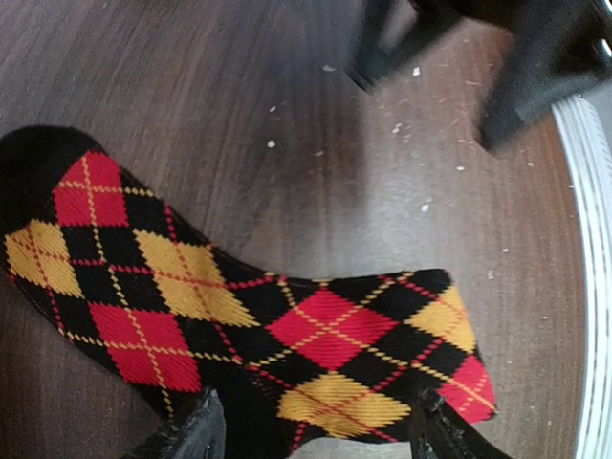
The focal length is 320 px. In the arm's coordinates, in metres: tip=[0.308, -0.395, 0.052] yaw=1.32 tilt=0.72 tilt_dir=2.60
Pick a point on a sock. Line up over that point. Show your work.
Sock: pixel (307, 360)
Going straight down, the gripper lands at: (297, 386)
Offset right in the picture ≈ 0.004 m
Offset up in the picture ≈ 0.011 m
Picture right, in the arm's axes = (cos(yaw), sin(yaw)) = (cos(1.32), sin(1.32)) = (0.248, 0.969)
Picture up, in the arm's axes = (-sin(yaw), cos(yaw)) = (-0.969, 0.248)
Move = offset right * picture right + offset up * picture up = 0.004 * (0.248, 0.969) + 0.011 * (-0.969, 0.248) = (-0.010, 0.007) m
Goal = tip + move = (0.308, -0.395) + (-0.010, 0.007) = (0.298, -0.388) m
Length of the move = sqrt((-0.010)^2 + 0.007^2) = 0.012 m
Already lined up (within 0.02 m)? 0.012 < 0.02, so yes
